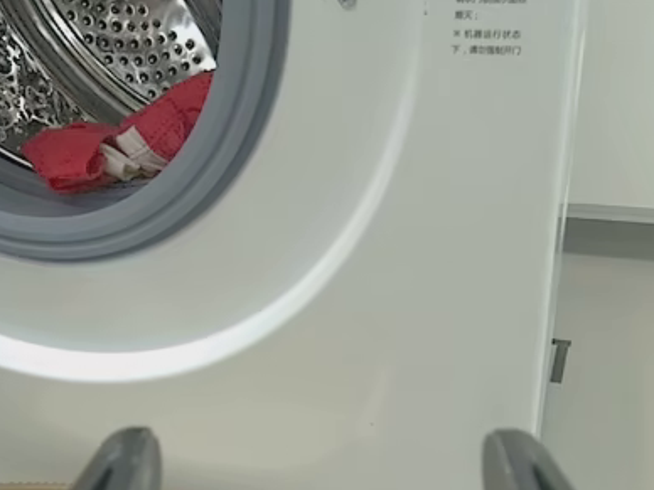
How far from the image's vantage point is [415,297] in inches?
16.41

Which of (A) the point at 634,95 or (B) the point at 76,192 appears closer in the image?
(B) the point at 76,192

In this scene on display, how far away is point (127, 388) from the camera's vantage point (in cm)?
48.7

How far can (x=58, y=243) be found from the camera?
0.476 m

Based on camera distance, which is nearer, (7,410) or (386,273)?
(386,273)

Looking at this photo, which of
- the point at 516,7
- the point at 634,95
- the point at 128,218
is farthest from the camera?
the point at 634,95

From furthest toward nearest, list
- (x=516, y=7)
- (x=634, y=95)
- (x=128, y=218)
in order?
(x=634, y=95) > (x=128, y=218) > (x=516, y=7)

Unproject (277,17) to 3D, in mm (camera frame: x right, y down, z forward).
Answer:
(-24, -99, 400)

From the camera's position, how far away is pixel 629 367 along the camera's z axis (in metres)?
0.866

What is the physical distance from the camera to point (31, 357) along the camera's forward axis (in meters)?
0.506

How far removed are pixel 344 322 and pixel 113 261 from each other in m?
0.141

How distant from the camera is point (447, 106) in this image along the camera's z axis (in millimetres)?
376

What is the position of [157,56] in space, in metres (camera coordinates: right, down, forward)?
(-0.159, -0.169, 0.814)

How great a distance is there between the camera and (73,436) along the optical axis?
0.519 metres

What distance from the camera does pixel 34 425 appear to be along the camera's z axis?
52.3 centimetres

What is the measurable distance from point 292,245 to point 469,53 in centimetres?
13.0

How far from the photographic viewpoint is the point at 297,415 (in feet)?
1.528

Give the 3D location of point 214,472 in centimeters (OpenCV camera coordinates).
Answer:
(-7.2, 14.1, 50.2)

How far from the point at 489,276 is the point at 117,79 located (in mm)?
514

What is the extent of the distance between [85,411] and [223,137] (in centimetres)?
20.0

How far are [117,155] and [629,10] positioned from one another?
2.032ft

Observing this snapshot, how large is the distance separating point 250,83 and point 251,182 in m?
0.049

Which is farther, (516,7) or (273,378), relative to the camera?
(273,378)
